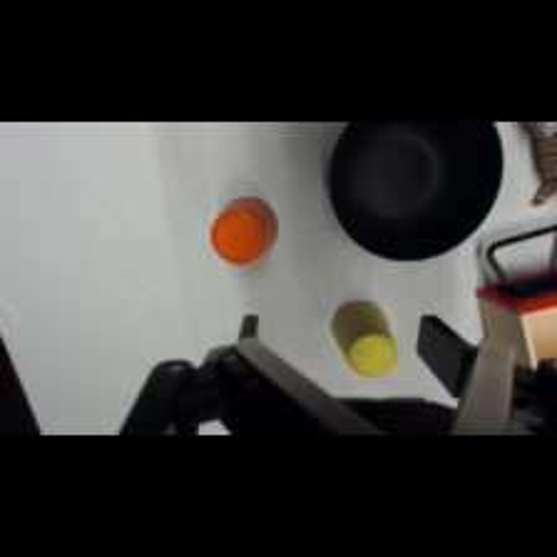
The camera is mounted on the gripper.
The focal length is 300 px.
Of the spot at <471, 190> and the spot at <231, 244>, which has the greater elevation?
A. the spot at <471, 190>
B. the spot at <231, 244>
B. the spot at <231, 244>
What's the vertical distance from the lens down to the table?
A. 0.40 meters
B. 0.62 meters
A. 0.40 meters
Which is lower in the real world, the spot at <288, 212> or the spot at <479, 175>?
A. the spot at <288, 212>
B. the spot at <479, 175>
A. the spot at <288, 212>
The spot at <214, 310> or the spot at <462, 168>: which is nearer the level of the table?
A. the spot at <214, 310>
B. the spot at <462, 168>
A. the spot at <214, 310>
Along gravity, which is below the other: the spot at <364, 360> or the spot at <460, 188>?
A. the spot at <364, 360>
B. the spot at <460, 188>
B. the spot at <460, 188>
